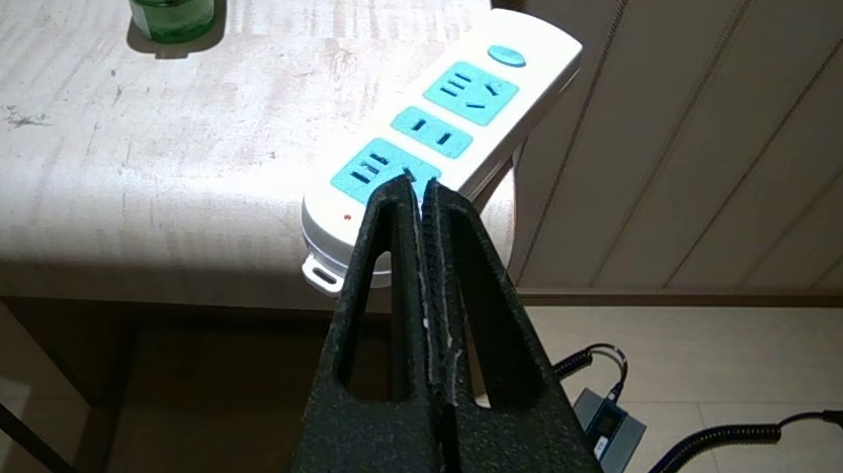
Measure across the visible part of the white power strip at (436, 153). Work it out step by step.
Real span ~ 5.6 cm
Edges: (390, 98), (472, 197)
Apparent span = sqrt((472 - 390)**2 + (197 - 98)**2) = 129 px
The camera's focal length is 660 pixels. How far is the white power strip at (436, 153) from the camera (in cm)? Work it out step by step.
Depth = focal length * real span / apparent span = 660 * 5.6 / 129 = 28.7 cm
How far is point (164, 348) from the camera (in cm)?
103.6
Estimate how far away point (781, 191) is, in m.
0.889
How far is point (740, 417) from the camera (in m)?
1.000
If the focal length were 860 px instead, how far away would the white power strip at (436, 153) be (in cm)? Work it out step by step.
Depth = focal length * real span / apparent span = 860 * 5.6 / 129 = 37.3 cm
